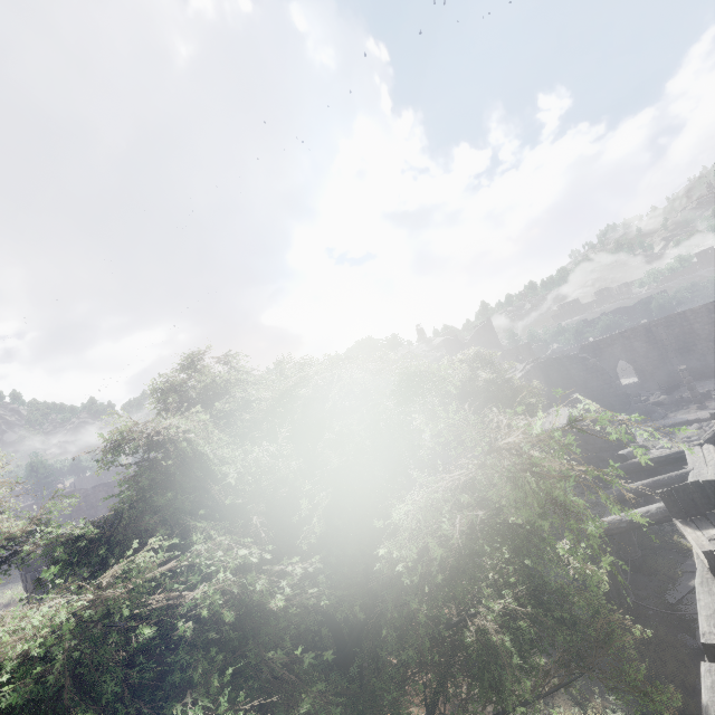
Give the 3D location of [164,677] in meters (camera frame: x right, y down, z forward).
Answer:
(-1.27, 2.11, 2.35)

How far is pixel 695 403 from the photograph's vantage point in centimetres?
2680

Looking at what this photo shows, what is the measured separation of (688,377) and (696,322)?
42.5 ft

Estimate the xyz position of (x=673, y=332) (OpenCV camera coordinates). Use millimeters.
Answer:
(32167, -2562, 36438)

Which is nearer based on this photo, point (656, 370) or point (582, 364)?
point (582, 364)

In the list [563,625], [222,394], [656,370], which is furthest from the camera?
[656,370]

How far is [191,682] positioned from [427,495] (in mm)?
2011

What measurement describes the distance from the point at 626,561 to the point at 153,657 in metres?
13.8

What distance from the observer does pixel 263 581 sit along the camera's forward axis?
2.80m

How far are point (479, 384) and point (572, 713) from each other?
11.4 meters

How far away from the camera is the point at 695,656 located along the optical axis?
7887mm

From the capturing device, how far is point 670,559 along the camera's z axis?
11.1 m

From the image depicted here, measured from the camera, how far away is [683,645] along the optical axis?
26.6 feet

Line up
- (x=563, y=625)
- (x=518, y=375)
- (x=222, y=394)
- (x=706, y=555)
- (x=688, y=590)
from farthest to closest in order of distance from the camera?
1. (x=518, y=375)
2. (x=688, y=590)
3. (x=222, y=394)
4. (x=706, y=555)
5. (x=563, y=625)

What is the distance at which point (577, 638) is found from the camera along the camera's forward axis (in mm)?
3949

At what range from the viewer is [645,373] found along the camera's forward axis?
3822cm

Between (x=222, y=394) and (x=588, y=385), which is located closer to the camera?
(x=222, y=394)

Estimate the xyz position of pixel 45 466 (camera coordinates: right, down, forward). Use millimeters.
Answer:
(-48967, 17082, 56062)

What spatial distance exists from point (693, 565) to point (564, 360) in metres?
26.4

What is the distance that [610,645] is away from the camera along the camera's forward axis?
4008 mm

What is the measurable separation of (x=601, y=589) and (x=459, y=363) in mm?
13651

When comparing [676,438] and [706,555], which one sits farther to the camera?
[676,438]

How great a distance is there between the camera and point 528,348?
68.5 m
